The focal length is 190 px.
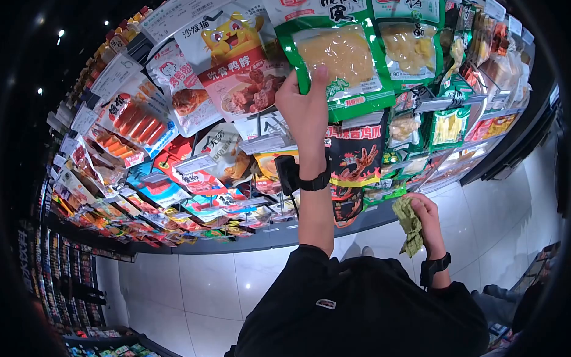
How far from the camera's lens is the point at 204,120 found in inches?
16.50

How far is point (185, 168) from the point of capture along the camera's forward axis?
0.38 metres

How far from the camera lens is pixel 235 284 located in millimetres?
1605

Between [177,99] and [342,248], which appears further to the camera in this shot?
[342,248]

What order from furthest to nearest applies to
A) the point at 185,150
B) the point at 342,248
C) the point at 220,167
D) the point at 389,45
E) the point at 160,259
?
the point at 160,259 → the point at 342,248 → the point at 220,167 → the point at 185,150 → the point at 389,45

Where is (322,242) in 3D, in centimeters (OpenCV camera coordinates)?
(7.5, 13.0, 36.1)

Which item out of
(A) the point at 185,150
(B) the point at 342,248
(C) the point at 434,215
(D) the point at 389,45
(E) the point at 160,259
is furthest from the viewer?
(E) the point at 160,259

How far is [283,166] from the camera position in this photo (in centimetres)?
32.2

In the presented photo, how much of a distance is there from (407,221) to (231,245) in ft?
5.35

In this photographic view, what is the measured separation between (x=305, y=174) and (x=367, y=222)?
1333 mm

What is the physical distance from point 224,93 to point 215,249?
179.1 cm

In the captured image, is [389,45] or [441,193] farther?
[441,193]

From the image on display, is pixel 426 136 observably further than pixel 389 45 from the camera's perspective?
Yes

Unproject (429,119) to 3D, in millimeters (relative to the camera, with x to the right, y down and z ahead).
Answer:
(455, -181, 441)

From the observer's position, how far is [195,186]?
0.62 metres

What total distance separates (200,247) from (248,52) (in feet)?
6.35

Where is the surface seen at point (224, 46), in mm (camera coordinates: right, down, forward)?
(-106, -225, 251)

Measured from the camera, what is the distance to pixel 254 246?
5.142 feet

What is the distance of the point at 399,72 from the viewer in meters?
0.27

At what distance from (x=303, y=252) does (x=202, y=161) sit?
280 mm

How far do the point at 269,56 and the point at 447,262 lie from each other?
2.031ft

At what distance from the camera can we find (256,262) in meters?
1.66

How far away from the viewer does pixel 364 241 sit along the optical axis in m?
1.48
